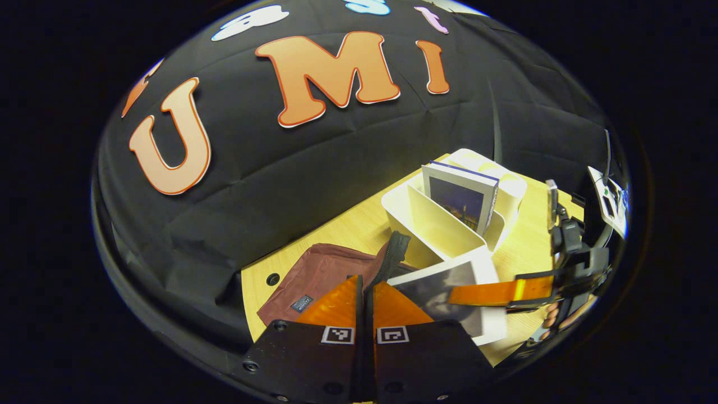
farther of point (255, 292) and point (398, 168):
Point (398, 168)
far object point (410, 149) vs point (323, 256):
Point (410, 149)
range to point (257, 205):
47.2 cm
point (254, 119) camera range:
33.8 cm
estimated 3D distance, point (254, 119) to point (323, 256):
47.1 cm
